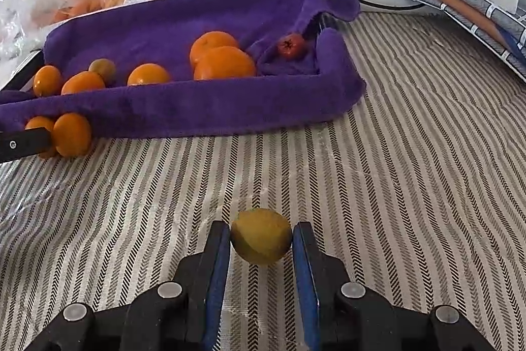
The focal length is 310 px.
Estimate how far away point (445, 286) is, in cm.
12.0
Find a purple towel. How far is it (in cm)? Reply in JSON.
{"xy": [205, 105], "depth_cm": 19.5}
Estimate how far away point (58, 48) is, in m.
0.32
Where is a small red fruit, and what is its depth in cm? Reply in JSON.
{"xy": [289, 45], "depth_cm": 24.4}
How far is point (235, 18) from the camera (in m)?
0.33
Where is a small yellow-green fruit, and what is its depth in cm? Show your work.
Pixel: (260, 236)
Edge pixels: (260, 208), (260, 265)
Size in pixels = 265 - 208 = 57 px
Physical size ~ 2.3 cm
Distance from the camera = focal length * physical size / size in pixels = 310 * 2.3 / 57 = 12.5 cm
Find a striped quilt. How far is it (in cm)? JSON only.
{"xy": [433, 192], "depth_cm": 16.0}
